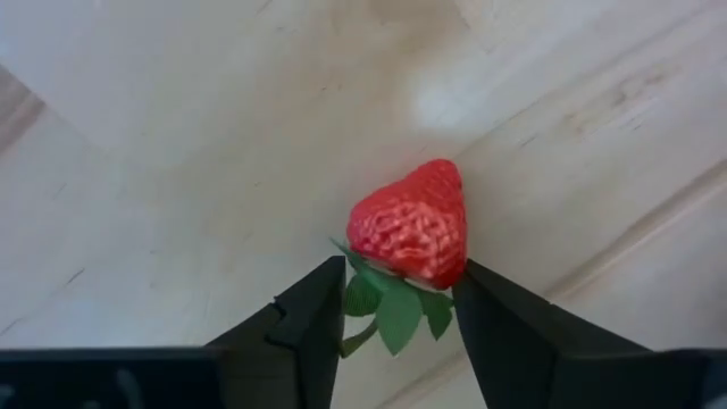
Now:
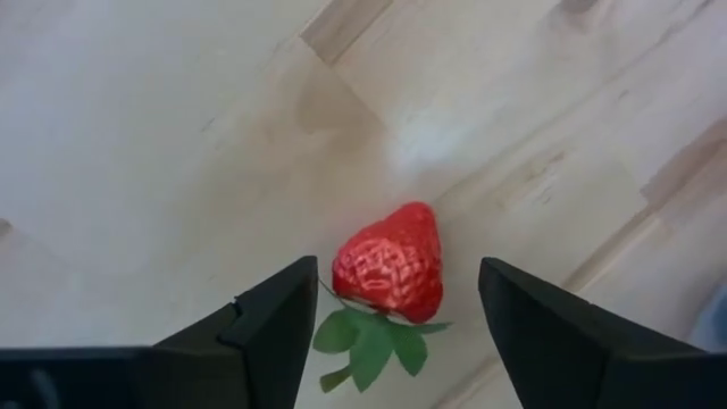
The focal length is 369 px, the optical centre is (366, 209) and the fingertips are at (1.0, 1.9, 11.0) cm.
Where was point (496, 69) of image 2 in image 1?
out of view
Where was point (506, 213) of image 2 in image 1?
[582, 143]
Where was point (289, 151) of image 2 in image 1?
[355, 46]
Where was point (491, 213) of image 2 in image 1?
[567, 140]
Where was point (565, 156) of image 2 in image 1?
[663, 79]
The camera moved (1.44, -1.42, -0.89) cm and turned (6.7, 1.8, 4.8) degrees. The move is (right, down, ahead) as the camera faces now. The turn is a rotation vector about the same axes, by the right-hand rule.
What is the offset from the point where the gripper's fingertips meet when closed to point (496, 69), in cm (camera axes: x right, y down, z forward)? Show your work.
Same point in image 1: out of view, so can't triangulate
Estimated depth ≈ 11.2 cm
Right of the camera = (x − centre x) × depth / focal length = (496 − 366) × 11.2 / 369 = 3.9 cm
Down from the camera = (y − centre y) × depth / focal length = (69 − 209) × 11.2 / 369 = -4.2 cm
From the fingertips = (right, down, depth) − fingertips = (3.9, -4.2, 11.2) − (1.0, 1.9, 11.0) = (2.9, -6.1, 0.2) cm
Is that point where the fingertips would close? no
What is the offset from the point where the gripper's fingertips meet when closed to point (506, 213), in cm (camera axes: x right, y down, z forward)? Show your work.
Same point in image 1: (582, 143)
Lens distortion: small
Corrected for the turn = (582, 143) rotated by (-6.7, -1.8, -4.8) degrees = (559, 171)
Parallax in x = 559 − 506 = 53 px
Pixels from centre = 559 − 366 = 193 px
Depth = (focal length × move right − pixels from centre × move ahead) / parallax = (369 × 1.44 − 193 × (-0.89)) / 53 = (531.36 − (-171.77)) / 53 = 703.13 / 53 = 13.3 cm
Right of the camera = (x − centre x) × depth / focal length = (506 − 366) × 13.3 / 369 = 5.0 cm
Down from the camera = (y − centre y) × depth / focal length = (213 − 209) × 13.3 / 369 = 0.1 cm
From the fingertips = (right, down, depth) − fingertips = (5.0, 0.1, 13.3) − (1.0, 1.9, 11.0) = (4.0, -1.8, 2.3) cm
Is that point where the fingertips would close? no
